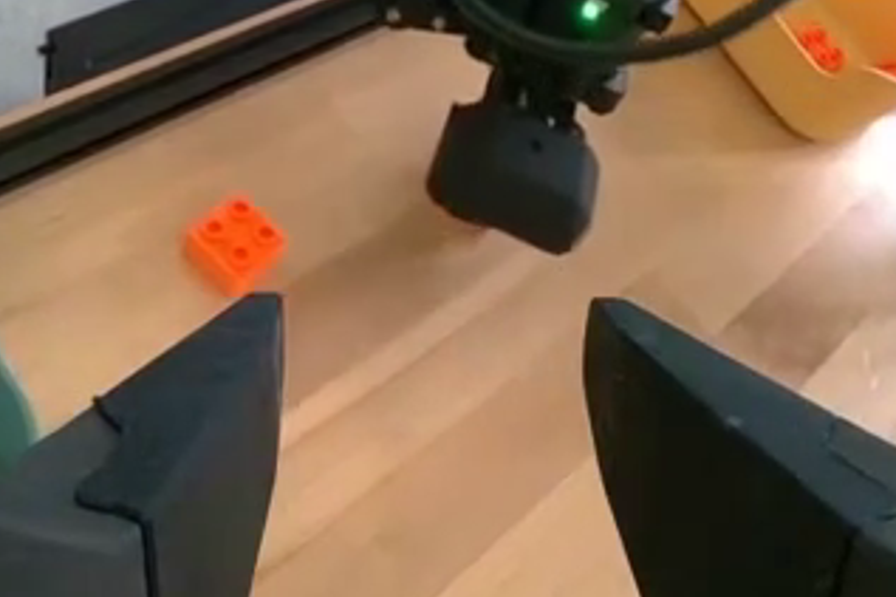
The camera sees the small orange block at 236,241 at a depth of 40.6 cm.
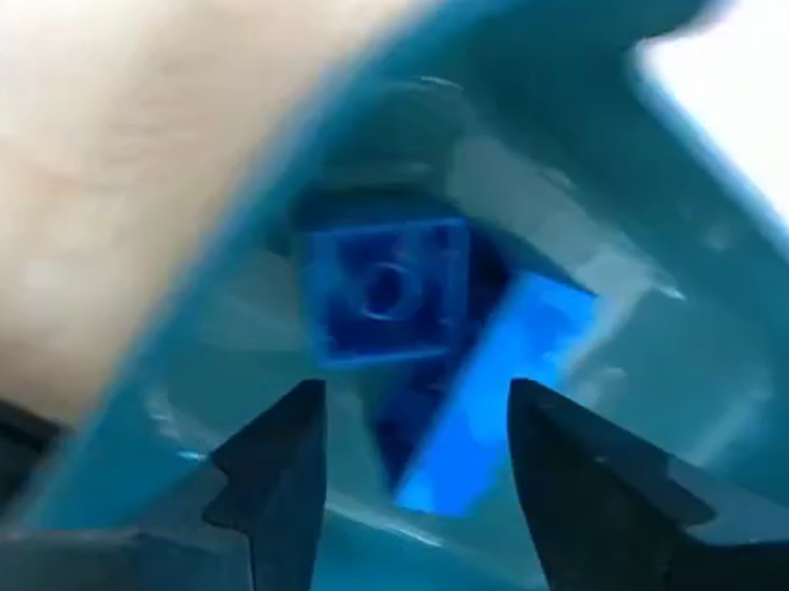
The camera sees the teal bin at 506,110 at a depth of 14.4 cm.
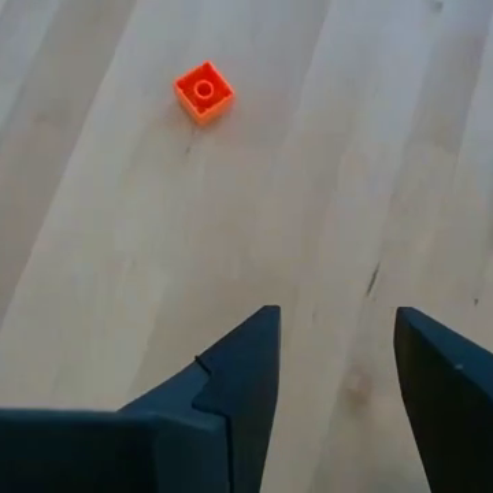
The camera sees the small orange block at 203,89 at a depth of 32.5 cm.
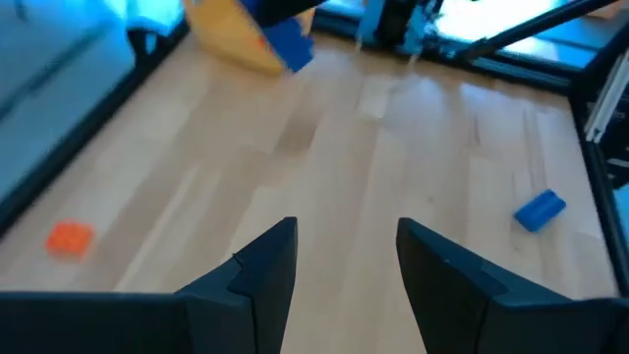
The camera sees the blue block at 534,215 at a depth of 42.2 cm.
